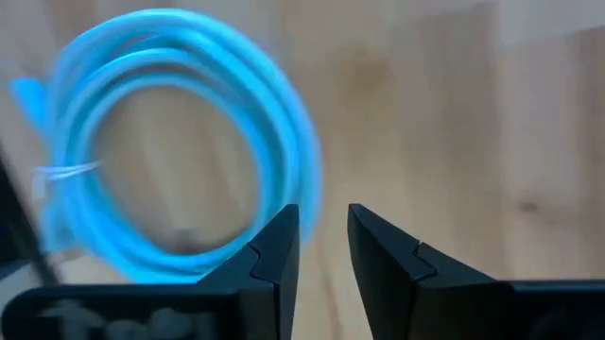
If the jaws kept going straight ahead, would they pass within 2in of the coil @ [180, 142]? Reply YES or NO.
NO
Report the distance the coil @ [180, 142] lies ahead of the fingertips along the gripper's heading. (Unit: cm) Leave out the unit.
6.4
